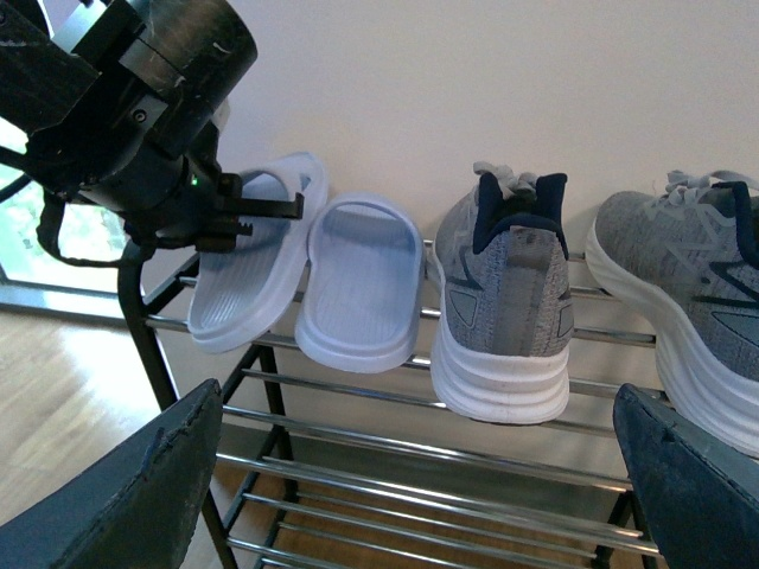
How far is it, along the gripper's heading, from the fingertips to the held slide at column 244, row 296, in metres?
About 0.205 metres along the axis.
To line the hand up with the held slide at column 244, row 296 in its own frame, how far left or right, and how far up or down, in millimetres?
It's 102 millimetres to the left and 99 millimetres down in the gripper's frame.
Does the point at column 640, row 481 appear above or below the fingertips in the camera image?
In the camera image, the point at column 640, row 481 is below the fingertips.
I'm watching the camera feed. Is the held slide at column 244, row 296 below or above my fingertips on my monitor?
In the photo, the held slide at column 244, row 296 is above the fingertips.
